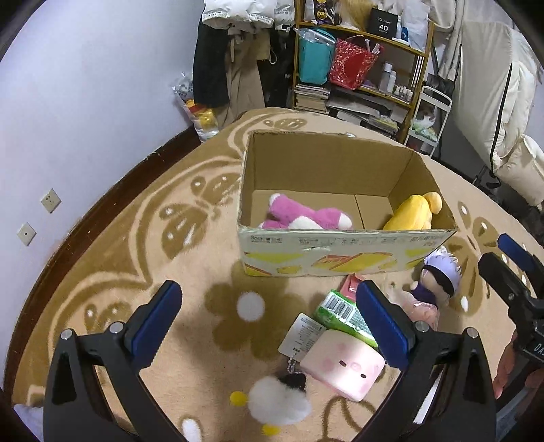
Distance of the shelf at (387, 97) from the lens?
0.834 meters
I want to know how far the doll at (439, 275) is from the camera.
0.202 meters
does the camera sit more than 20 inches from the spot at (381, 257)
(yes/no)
no
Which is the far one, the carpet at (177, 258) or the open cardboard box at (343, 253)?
the carpet
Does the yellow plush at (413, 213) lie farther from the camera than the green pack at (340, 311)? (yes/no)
yes
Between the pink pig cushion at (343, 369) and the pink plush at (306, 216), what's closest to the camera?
the pink pig cushion
